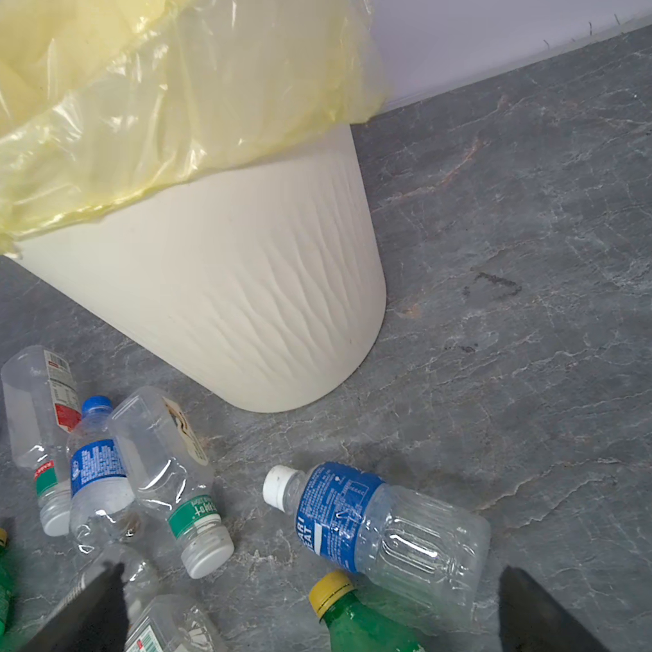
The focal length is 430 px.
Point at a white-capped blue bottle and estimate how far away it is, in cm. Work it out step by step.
Location: (396, 536)
Opposite edges: (269, 471), (480, 577)
Span in pixels = √((480 - 269)² + (577 - 471)²) = 236 px
Actual span ≈ 16.1 cm
Distance = focal length · actual span / span in pixels = 430 · 16.1 / 236 = 29.3 cm
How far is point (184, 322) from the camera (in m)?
0.28
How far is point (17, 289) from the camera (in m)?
0.71
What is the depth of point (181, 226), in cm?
21.5
